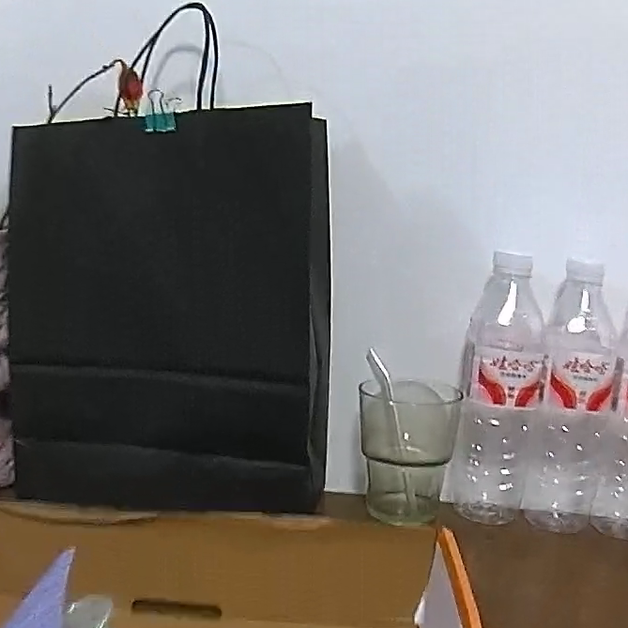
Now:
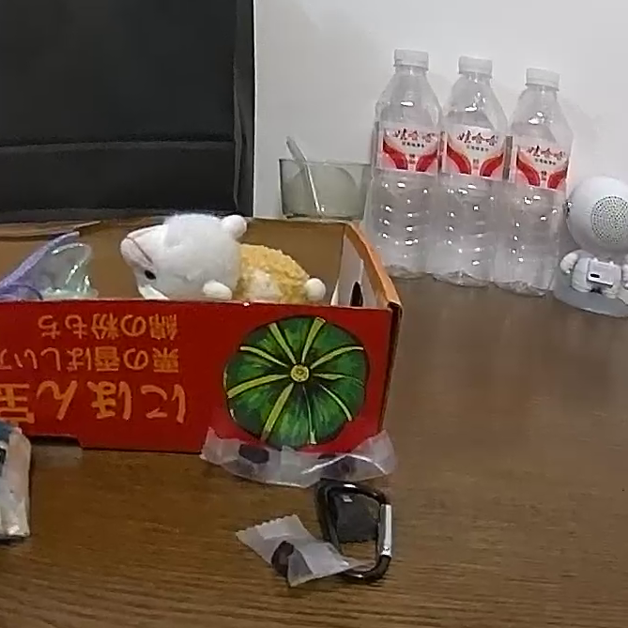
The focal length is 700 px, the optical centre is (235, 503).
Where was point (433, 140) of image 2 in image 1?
[535, 368]
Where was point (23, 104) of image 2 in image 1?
[63, 317]
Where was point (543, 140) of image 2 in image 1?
out of view
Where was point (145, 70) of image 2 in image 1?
[203, 288]
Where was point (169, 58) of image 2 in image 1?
[231, 274]
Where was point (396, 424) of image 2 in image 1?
out of view
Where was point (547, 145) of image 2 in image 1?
out of view
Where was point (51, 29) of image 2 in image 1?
[91, 225]
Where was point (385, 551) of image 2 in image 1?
out of view
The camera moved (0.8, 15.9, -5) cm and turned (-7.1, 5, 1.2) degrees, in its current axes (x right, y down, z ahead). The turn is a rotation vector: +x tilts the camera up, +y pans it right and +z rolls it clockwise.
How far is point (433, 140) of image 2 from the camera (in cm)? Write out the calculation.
Same point in image 1: (535, 368)
Lens distortion: too large to triangulate
Estimated depth ~ 56.3 cm
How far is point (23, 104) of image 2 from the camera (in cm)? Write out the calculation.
Same point in image 1: (63, 317)
Lens distortion: too large to triangulate
Estimated depth ~ 54.8 cm
